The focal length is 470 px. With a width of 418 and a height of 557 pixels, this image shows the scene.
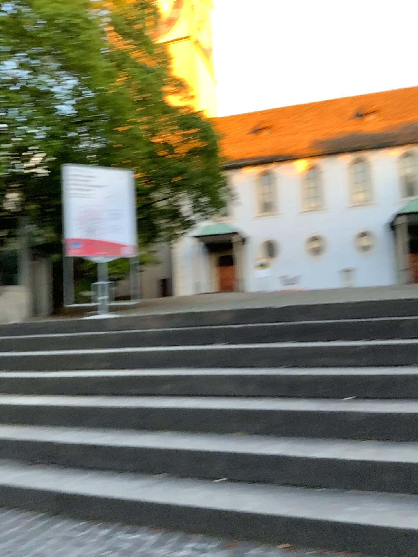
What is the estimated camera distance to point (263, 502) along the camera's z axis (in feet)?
6.78

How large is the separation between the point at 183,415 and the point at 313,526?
1165mm

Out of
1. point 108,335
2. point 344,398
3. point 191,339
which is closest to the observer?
point 344,398

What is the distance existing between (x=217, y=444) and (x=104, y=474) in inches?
25.3

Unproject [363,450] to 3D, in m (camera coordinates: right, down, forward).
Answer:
(0.76, 0.87, 2.27)

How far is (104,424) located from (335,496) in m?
1.56

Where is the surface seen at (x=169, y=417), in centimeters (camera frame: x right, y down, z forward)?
(-24, 92, 294)

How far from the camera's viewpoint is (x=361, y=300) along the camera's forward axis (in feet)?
12.9

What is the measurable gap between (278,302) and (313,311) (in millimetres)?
426

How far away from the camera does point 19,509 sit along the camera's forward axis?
2.47 metres

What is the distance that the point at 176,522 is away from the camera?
2.17 meters

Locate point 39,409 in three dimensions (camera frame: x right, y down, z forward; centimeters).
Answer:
(-122, 98, 336)

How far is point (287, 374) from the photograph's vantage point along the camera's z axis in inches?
120

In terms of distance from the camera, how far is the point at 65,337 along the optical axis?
4.57 meters

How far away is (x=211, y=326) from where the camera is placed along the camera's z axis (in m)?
3.96

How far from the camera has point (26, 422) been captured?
323 cm

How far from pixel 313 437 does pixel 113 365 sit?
6.30 ft

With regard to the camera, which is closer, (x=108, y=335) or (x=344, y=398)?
(x=344, y=398)

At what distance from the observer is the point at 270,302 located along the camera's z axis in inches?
168

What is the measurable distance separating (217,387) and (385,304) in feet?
5.20

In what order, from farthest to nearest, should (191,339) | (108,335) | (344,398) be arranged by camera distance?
1. (108,335)
2. (191,339)
3. (344,398)
